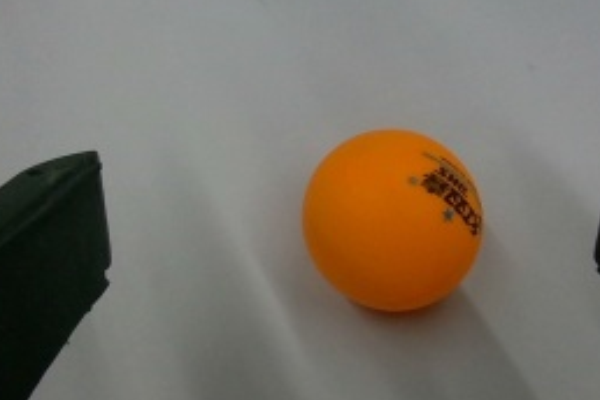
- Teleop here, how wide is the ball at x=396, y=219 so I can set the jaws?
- approx. 3.7 centimeters
